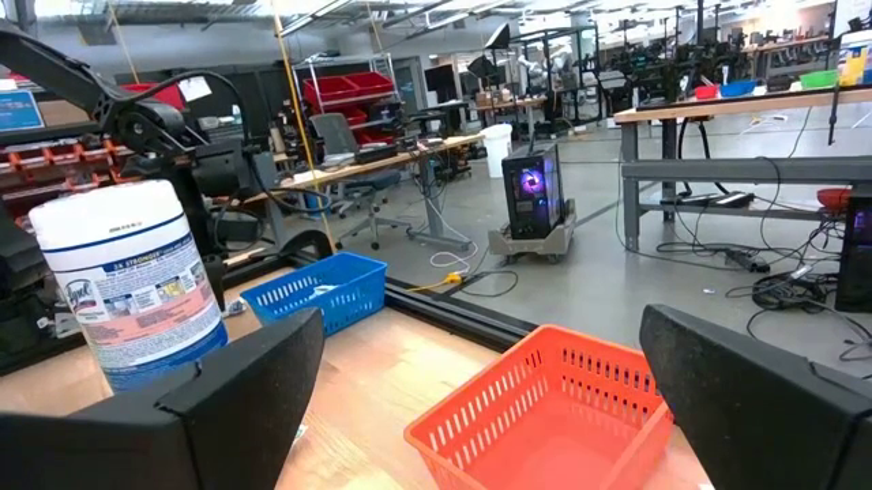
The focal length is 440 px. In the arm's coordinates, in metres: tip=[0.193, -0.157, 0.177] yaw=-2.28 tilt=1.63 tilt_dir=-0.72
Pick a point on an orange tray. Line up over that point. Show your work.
Orange tray: pixel (555, 422)
Spot straight below the gripper: below the image
Error right in the image ≈ 0.046 m
Error up in the image ≈ 0.178 m
Image right, in the arm's axes = (cos(yaw), sin(yaw)) = (cos(-2.28), sin(-2.28)) = (-0.651, -0.759)
Image up, in the arm's axes = (-sin(yaw), cos(yaw)) = (0.759, -0.651)
Move = error right × image right + error up × image up = 0.046 × (-0.651, -0.759) + 0.178 × (0.759, -0.651) = (0.105, -0.151) m
Target = tip + move = (0.193, -0.157) + (0.105, -0.151) = (0.298, -0.308) m
Distance to move = √(0.105² + (-0.151)²) = 0.184 m
Lined up before moving (within 0.02 m)? 0.184 ≥ 0.02, so no
